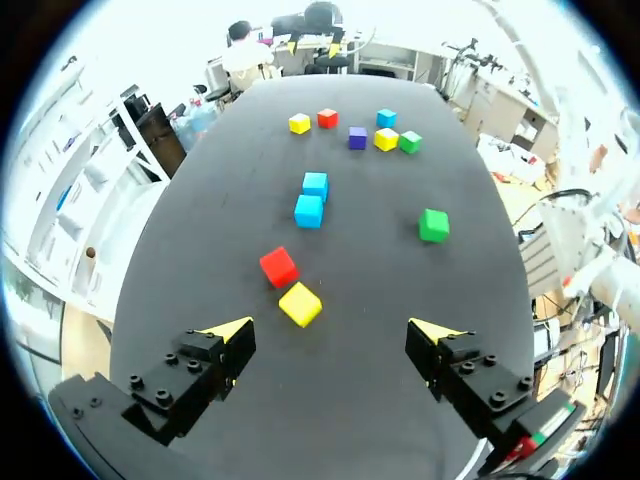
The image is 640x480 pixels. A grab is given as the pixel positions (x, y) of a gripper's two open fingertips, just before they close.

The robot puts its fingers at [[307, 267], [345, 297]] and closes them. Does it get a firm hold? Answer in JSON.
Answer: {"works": false, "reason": "misses"}

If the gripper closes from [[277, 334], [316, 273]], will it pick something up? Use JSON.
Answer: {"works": true}

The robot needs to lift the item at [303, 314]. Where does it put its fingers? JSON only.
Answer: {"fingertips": [[284, 291], [321, 324]]}

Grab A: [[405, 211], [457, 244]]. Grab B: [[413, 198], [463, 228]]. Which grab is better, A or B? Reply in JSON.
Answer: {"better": "A", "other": "misses"}

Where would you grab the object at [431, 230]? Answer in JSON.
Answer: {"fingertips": [[410, 223], [450, 234]]}

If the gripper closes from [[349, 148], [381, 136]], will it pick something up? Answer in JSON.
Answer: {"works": false, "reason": "blocked"}

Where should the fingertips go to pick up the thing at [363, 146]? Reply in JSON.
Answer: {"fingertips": [[343, 141], [370, 143]]}

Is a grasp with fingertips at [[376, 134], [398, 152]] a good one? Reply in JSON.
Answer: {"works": true}

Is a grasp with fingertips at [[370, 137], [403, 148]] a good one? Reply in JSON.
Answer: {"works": false, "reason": "blocked"}

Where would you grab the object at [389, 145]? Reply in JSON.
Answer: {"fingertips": [[373, 136], [397, 151]]}

